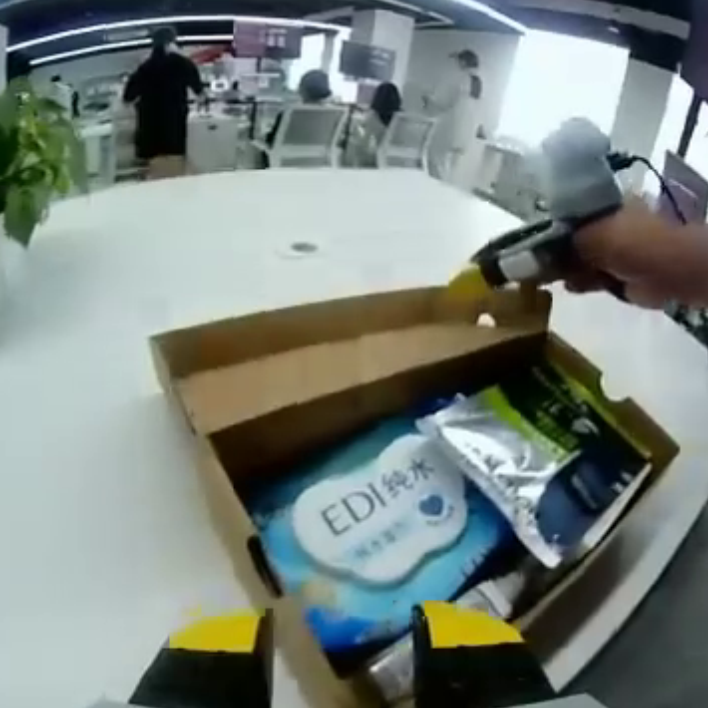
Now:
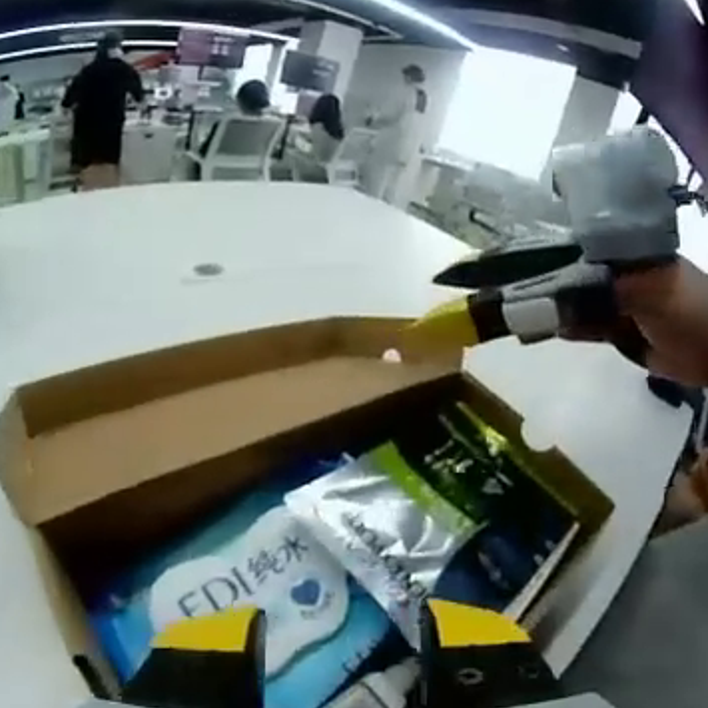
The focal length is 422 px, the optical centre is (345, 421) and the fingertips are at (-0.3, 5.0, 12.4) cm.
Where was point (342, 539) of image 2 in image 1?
[464, 456]
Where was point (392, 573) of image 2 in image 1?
[505, 487]
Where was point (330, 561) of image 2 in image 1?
[453, 477]
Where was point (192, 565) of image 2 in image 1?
[332, 482]
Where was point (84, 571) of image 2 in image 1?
[235, 487]
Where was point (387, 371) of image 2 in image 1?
[485, 331]
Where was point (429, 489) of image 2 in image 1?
[529, 425]
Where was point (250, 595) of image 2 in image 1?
[383, 508]
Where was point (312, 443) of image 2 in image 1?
[432, 382]
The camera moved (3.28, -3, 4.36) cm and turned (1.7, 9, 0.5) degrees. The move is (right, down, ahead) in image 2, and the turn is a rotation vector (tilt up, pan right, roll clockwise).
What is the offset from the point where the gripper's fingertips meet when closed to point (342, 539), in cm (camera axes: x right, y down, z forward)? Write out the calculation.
In image 1: (464, 456)
Lens distortion: small
With the camera's turn undone = (464, 456) rotated by (-1.7, -9, -0.5) degrees = (396, 467)
Parallax in y = 467 - 539 = -72 px
Pixels from centre = 467 - 421 = 46 px
Depth = (focal length · move down - pixels from centre · move ahead) / parallax = (422 · (-3) - 46 · 4.36) / (-72) = (-1266 - 200.56) / (-72) = -1466.56 / (-72) = 20.4 cm
Right of the camera ≈ -0.2 cm
Down from the camera ≈ 5.9 cm
From the fingertips = (right, down, depth) - fingertips = (-0.2, 5.9, 20.4) - (-0.3, 5.0, 12.4) = (0.1, 0.9, 8.0) cm
Between the fingers? no
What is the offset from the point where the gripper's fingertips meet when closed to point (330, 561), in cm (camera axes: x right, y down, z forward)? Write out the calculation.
In image 1: (453, 477)
Lens distortion: small
With the camera's turn undone = (453, 477) rotated by (-1.7, -9, -0.5) degrees = (385, 487)
Parallax in y = 487 - 561 = -74 px
Pixels from centre = 487 - 421 = 66 px
Depth = (focal length · move down - pixels from centre · move ahead) / parallax = (422 · (-3) - 66 · 4.36) / (-74) = (-1266 - 287.76) / (-74) = -1553.76 / (-74) = 21.0 cm
Right of the camera ≈ -0.8 cm
Down from the camera ≈ 7.3 cm
From the fingertips = (right, down, depth) - fingertips = (-0.8, 7.3, 21.0) - (-0.3, 5.0, 12.4) = (-0.5, 2.3, 8.6) cm
Between the fingers? no
